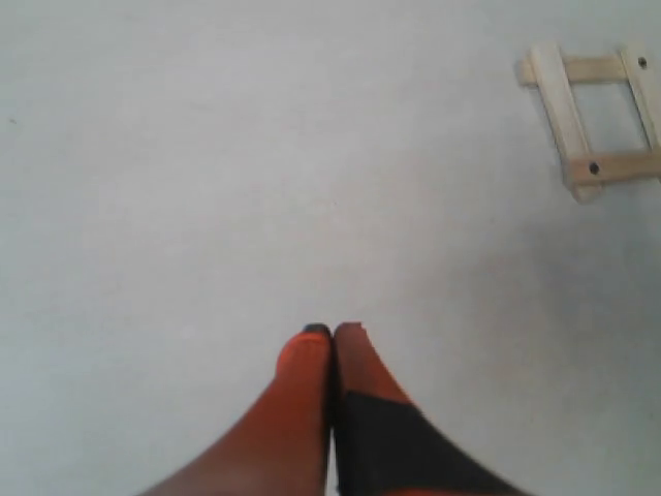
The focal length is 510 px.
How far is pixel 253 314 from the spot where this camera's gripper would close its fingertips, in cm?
15.9

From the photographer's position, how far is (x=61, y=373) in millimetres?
243

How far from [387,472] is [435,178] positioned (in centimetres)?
26.8

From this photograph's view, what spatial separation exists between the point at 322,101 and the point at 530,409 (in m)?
0.224

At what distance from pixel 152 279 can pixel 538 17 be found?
312 mm

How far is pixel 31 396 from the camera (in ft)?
0.781

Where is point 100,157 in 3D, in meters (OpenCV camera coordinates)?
(-0.117, -0.035, 0.263)

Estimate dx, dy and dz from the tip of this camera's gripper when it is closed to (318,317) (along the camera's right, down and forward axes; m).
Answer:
(-0.007, 0.020, 0.163)

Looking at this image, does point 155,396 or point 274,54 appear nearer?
point 155,396

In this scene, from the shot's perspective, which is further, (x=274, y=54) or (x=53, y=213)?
(x=274, y=54)

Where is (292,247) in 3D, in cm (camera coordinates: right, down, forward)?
(-2.0, 1.3, 28.4)

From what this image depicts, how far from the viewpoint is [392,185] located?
308 millimetres

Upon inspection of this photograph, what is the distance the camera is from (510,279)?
12.64 inches

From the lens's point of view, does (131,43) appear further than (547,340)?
No

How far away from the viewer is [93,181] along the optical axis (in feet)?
0.854

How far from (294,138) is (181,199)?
0.073 metres

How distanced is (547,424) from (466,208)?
0.140 metres

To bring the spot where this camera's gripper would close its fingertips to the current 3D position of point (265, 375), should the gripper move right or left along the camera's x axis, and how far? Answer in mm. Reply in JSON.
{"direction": "left", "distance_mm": 35}

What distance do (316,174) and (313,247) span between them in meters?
0.043

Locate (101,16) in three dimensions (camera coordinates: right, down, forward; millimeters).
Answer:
(-122, -112, 275)

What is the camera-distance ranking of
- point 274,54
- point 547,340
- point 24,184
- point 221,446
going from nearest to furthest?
point 221,446 → point 24,184 → point 274,54 → point 547,340

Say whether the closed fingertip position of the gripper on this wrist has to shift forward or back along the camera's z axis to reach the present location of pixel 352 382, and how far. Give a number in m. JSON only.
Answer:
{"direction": "back", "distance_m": 0.031}

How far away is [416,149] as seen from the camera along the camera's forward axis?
0.317 metres

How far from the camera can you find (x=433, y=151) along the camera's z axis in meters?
0.320

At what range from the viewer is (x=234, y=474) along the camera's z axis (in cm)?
6.2

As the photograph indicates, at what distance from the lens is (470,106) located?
33.4 centimetres

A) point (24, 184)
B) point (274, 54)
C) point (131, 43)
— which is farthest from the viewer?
point (274, 54)
